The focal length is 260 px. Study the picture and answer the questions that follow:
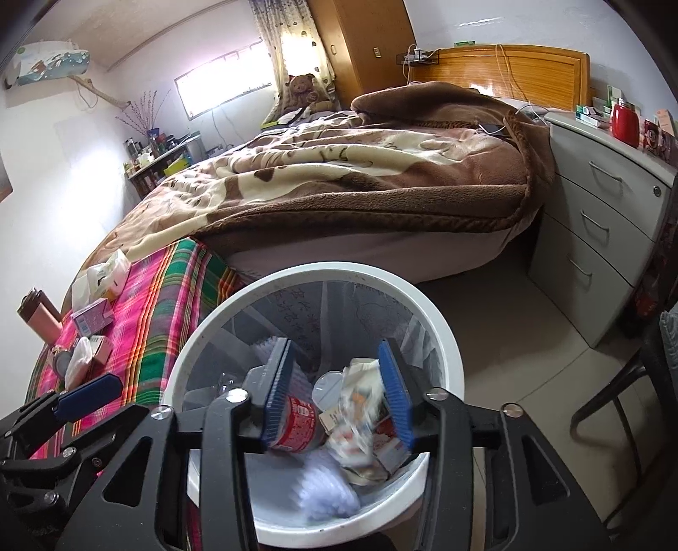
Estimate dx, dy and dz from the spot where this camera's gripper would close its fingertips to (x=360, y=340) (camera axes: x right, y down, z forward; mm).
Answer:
(29, 27, 147)

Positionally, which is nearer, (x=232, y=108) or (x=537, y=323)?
(x=537, y=323)

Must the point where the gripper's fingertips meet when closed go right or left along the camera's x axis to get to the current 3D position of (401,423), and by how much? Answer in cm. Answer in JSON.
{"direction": "right", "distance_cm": 2.2}

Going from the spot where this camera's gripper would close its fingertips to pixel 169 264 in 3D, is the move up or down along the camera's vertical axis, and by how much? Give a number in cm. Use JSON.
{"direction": "up", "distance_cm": 6.5}

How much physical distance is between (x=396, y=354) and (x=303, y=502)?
17.4 cm

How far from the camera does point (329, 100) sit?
2.037 m

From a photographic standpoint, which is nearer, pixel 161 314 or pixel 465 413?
pixel 465 413

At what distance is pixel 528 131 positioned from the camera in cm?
43.6

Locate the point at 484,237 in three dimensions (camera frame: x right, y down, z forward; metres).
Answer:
(0.330, -0.098, 0.496)

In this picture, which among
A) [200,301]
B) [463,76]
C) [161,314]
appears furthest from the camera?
[463,76]

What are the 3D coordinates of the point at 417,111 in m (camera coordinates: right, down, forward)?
(0.319, -0.643, 0.795)

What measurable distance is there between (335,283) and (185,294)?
0.712ft

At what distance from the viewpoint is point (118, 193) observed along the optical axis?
63.70 inches

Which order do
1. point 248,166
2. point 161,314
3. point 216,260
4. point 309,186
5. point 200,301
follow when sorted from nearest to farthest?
point 161,314, point 200,301, point 216,260, point 309,186, point 248,166

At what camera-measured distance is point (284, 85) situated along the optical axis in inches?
73.81

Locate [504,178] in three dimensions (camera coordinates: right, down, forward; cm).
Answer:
(39.0, -23.6, 46.6)

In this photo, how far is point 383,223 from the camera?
1.513 ft

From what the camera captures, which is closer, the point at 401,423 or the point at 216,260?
the point at 401,423

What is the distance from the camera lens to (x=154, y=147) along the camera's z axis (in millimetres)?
1894

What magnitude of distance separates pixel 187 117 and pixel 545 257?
294.5 centimetres

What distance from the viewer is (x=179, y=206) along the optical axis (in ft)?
2.537

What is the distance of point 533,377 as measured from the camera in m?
0.520

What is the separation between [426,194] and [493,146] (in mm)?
288

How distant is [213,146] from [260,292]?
103.05 inches

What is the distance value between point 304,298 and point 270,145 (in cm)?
105.1

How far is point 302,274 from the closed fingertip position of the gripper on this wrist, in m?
0.140

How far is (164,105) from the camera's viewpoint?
1.756m
